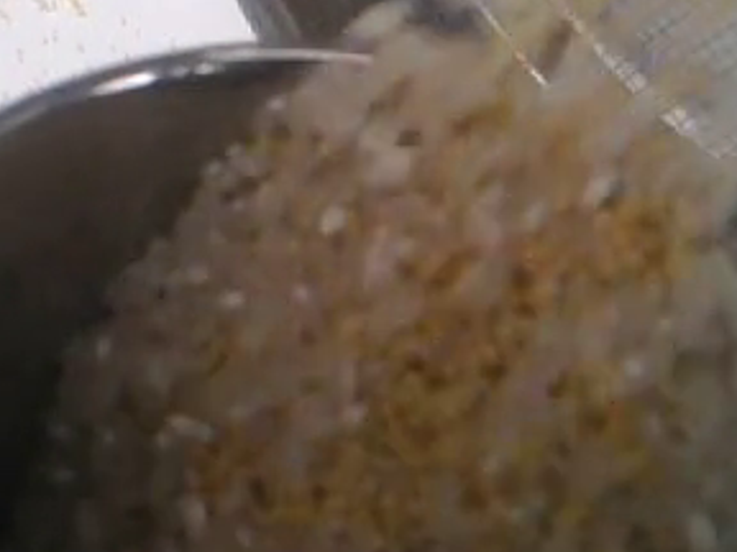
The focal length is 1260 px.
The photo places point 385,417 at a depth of 9.1 cm.
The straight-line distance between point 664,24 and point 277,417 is 12.7 cm.
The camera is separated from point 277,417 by 9.3 cm.
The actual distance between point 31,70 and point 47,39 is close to 1.8 cm.
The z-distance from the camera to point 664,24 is 19.8 cm.
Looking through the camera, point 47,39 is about 33.9 cm away.
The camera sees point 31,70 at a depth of 35.4 cm.
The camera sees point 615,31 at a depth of 20.4 cm.
